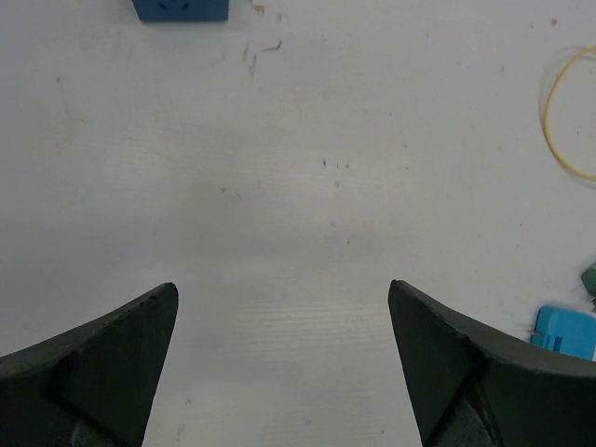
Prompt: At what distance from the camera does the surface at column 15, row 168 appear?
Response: 22.7 centimeters

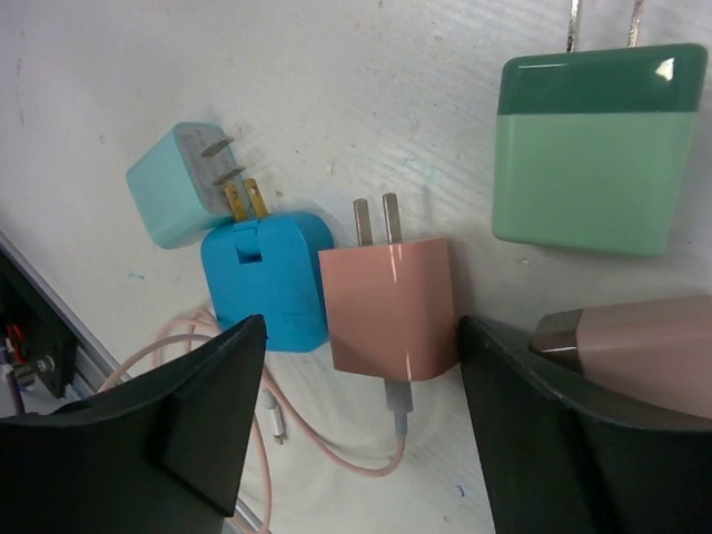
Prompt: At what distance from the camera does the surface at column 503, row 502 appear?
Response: 10.1 centimeters

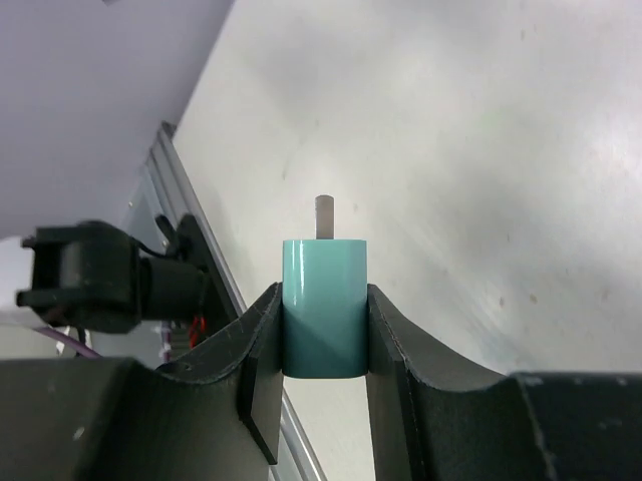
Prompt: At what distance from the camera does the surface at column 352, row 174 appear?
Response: 29.4 centimeters

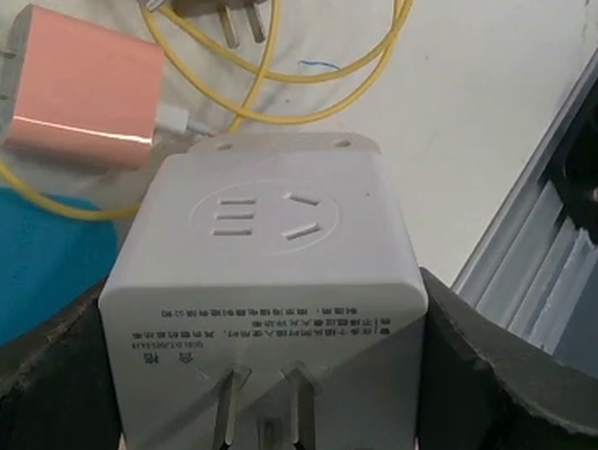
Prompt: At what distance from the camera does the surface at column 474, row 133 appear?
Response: 34.3 centimeters

